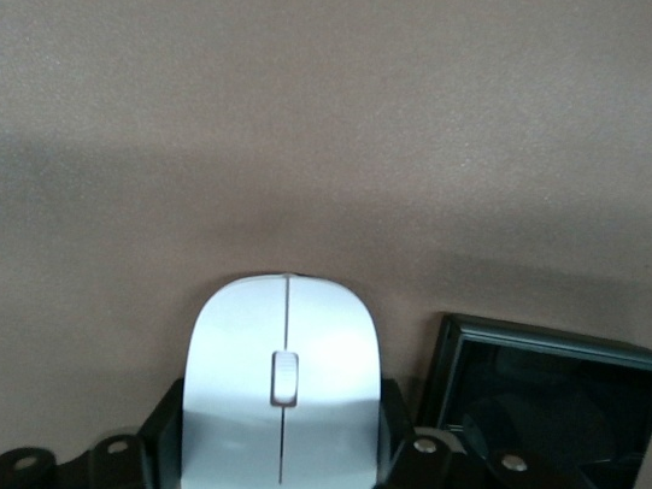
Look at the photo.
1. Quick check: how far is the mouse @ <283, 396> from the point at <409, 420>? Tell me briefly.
My estimate is 0.035 meters.
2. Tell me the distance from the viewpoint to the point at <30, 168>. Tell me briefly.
I'd say 0.134 meters.
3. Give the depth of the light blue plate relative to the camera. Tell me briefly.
I can't see the light blue plate here.
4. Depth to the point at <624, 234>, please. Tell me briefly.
Estimated at 0.154 meters.
